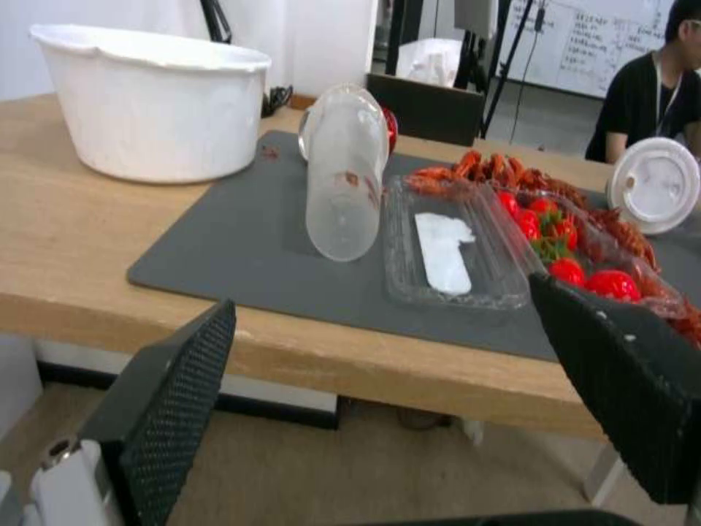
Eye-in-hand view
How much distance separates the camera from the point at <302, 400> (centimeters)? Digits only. 113.0
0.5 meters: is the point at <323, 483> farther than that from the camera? yes
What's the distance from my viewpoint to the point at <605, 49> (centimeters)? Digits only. 230.8
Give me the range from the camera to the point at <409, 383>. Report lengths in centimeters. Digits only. 21.0
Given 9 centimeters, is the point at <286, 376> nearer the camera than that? no
